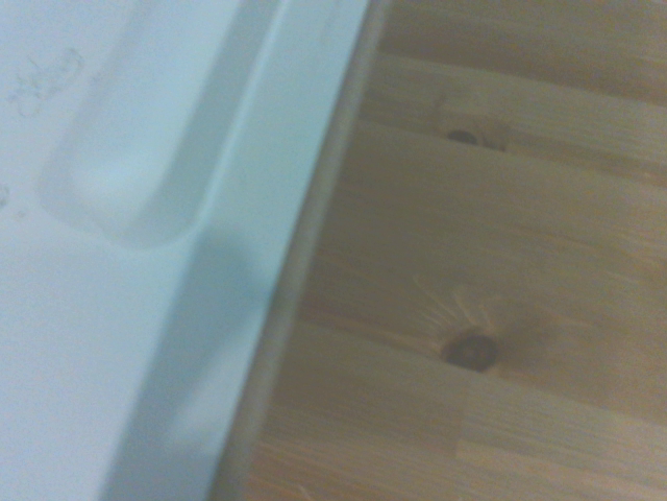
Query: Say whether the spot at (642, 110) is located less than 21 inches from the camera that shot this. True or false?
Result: True.
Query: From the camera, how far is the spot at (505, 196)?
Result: 14.9 inches.
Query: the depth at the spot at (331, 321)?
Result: 13.8 inches.
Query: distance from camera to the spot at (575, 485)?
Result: 12.3 inches.
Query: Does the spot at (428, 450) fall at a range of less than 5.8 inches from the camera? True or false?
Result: False.
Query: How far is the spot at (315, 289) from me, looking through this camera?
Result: 14.2 inches.
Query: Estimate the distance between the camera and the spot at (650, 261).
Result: 14.1 inches.
